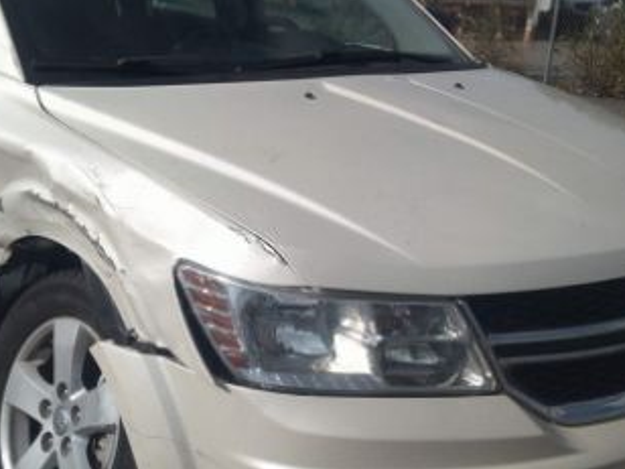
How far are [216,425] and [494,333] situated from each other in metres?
0.57

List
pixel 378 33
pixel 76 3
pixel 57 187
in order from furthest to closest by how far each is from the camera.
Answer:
pixel 378 33 > pixel 76 3 > pixel 57 187

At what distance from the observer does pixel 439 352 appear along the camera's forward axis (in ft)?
6.57

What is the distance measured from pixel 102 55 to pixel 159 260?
1.09 meters

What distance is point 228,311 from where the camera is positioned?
1.99 metres

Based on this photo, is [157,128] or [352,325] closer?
[352,325]

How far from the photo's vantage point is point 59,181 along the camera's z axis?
2.42m

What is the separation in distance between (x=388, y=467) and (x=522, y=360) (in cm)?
35

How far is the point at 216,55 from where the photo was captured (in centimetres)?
317

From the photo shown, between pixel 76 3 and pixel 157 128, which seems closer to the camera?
pixel 157 128

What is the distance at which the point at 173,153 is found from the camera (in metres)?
2.37

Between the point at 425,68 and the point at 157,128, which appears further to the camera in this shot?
the point at 425,68

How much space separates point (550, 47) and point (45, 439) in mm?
10545

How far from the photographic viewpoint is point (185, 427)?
201 centimetres

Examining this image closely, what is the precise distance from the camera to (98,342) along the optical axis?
2.25m

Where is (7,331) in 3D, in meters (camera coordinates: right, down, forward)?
(-0.78, 0.25, 2.62)

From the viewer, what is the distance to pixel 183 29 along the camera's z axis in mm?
3258

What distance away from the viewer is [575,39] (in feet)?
41.6

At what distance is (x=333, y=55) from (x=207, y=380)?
64.6 inches

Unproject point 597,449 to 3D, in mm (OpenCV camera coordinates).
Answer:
(554, 419, 2046)

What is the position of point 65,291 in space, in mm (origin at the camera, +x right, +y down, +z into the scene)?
(-579, 133, 2412)

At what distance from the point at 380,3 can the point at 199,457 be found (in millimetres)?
2359

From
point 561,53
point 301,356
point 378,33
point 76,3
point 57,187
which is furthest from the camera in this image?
point 561,53
